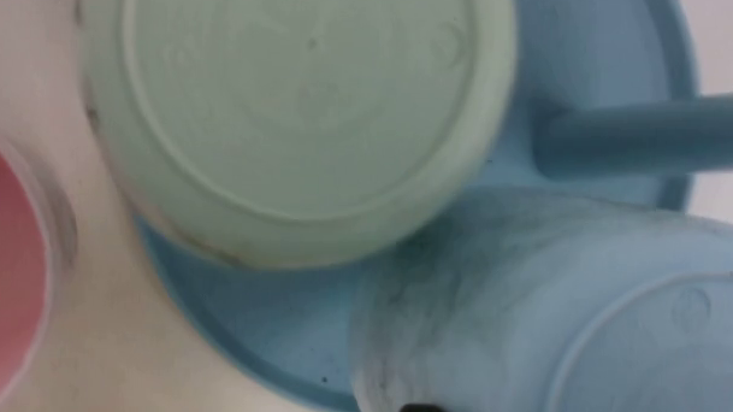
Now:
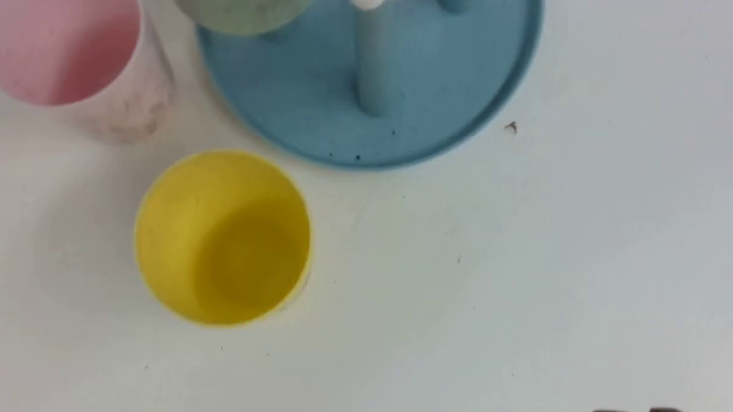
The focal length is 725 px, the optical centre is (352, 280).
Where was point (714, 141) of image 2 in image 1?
out of view
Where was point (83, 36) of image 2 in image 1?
out of view
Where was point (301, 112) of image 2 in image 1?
[288, 289]
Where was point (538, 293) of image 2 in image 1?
out of view
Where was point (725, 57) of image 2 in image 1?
out of view
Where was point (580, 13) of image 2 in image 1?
[712, 191]
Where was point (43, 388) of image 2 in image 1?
out of view
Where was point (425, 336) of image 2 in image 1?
out of view
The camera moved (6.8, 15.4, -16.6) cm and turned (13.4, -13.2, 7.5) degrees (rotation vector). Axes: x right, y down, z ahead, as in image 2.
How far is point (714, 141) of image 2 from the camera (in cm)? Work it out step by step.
Same point in image 1: out of view, so can't triangulate
Depth by eye ≈ 39.4 cm
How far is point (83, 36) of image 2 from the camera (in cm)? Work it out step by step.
Same point in image 1: out of view, so can't triangulate
Depth by eye ≈ 38.4 cm
